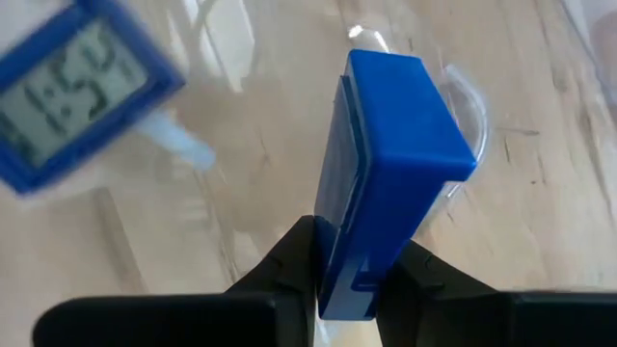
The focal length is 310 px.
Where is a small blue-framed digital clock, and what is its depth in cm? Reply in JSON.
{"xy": [67, 92], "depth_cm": 12.7}
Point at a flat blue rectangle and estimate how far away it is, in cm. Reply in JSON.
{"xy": [387, 173], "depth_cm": 4.7}
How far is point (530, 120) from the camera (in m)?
0.122
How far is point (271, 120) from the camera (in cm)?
12.6
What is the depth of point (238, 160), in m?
0.127
